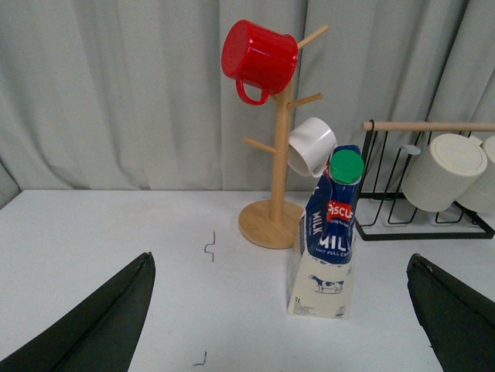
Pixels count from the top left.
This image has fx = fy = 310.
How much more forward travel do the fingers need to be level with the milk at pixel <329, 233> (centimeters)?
Approximately 15.4 cm.
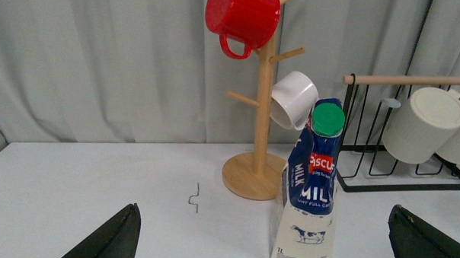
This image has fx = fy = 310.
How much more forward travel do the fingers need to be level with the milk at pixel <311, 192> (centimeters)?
Approximately 15.1 cm.
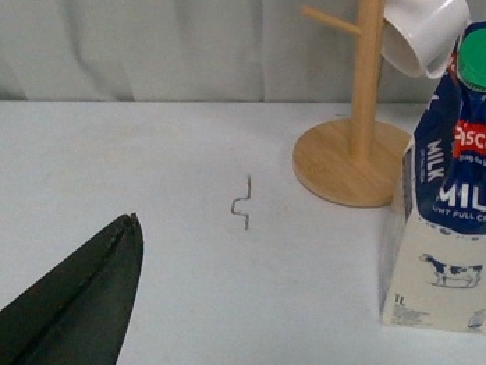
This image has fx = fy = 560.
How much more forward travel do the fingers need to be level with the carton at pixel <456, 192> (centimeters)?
Approximately 15.1 cm.
